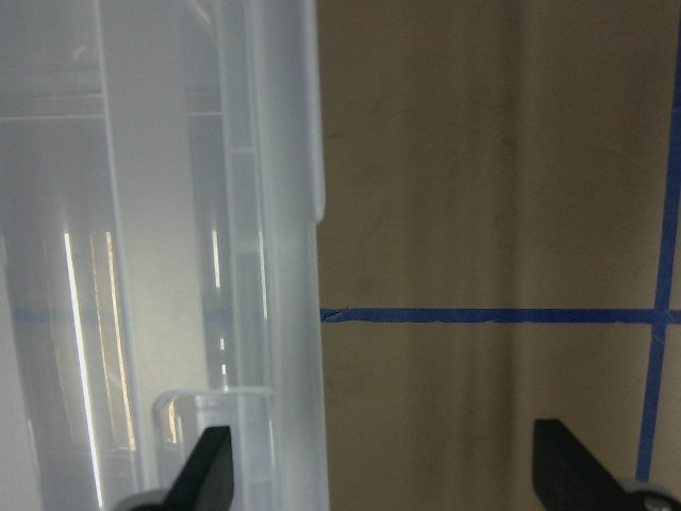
Camera distance of the point at (551, 121)?
A) 31.5 centimeters
B) 20.8 centimeters
A
I'd like the distance from the camera to the point at (75, 167).
A) 32.2 centimeters
B) 61.2 centimeters
A
Depth to the point at (538, 18), please.
A) 7.5 centimeters
B) 61.4 centimeters
C) 15.1 centimeters
D) 30.5 centimeters
D
is the camera less than 41 centimeters away from the point at (104, 91)
A) No
B) Yes
B
Not the pixel distance, the real one: how far is the point at (551, 121) from the point at (640, 430)?
A) 22.4 centimeters
B) 108.6 centimeters
C) 38.0 centimeters
D) 64.2 centimeters
A
What's the 3D distance the point at (645, 143) to the point at (538, 18)?
A) 60.2 centimeters
B) 33.6 centimeters
C) 18.7 centimeters
D) 10.4 centimeters
D
